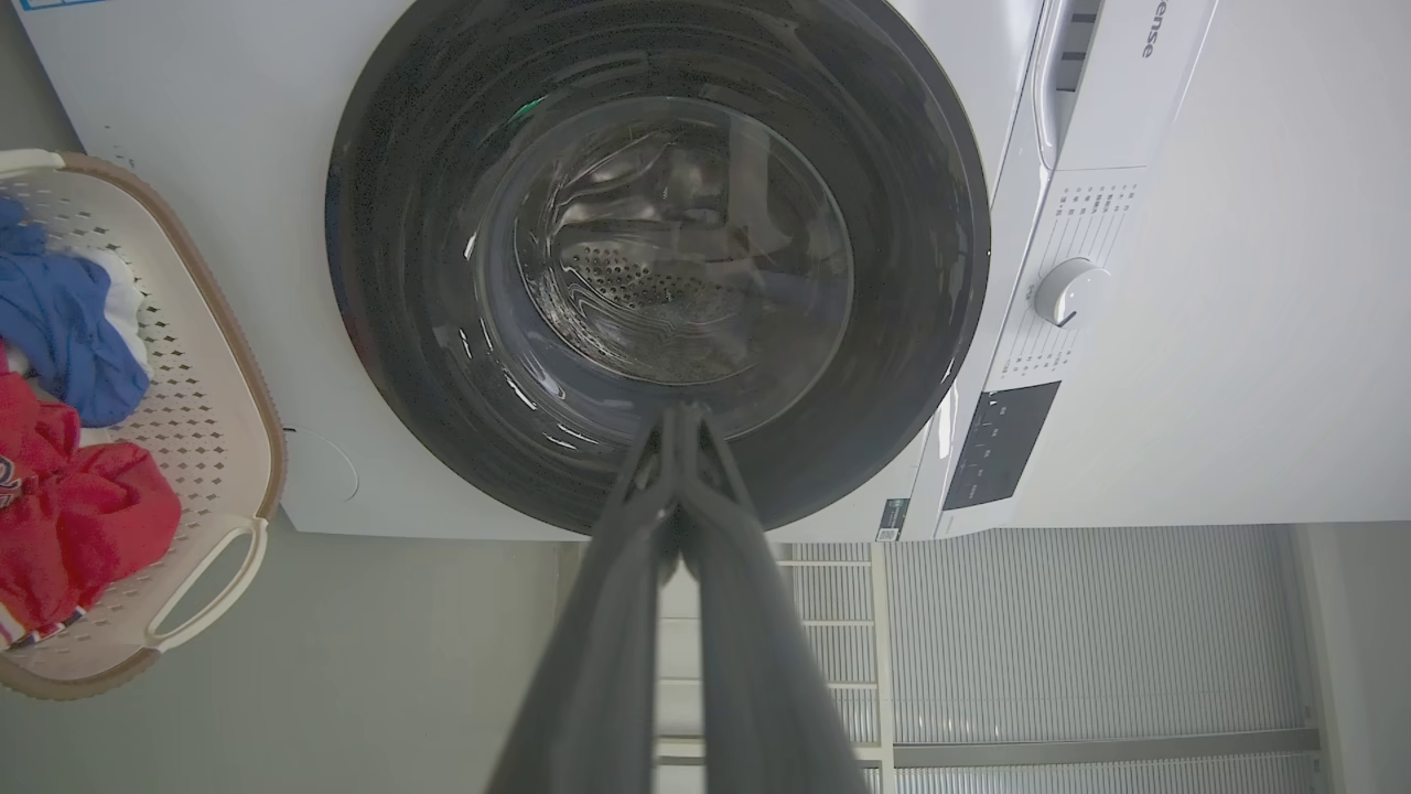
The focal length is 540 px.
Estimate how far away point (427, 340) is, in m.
0.442
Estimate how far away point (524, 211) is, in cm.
45.1
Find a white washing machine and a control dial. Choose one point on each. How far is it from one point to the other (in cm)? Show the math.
White washing machine: at (560, 213), depth: about 46.5 cm
Control dial: at (1070, 296), depth: about 44.9 cm
Difference in the image plane: about 43.8 cm
Depth difference = 46.5 - 44.9 = 1.6 cm
Straight-line distance = sqrt(difference in the image plane^2 + depth difference^2) = sqrt(43.8^2 + 1.6^2) = 43.8 cm
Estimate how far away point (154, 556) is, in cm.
38.1
